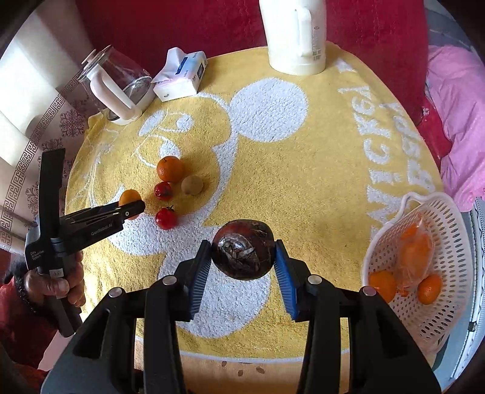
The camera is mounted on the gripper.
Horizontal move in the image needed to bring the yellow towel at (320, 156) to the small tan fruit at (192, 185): left.
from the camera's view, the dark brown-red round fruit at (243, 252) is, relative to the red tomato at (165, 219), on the right.
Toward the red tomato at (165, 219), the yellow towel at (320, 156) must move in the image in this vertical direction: down.
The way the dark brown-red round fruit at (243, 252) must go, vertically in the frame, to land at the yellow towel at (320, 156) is up.
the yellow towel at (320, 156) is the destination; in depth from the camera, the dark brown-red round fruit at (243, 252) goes farther
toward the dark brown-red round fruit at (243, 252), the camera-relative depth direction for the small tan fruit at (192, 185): closer
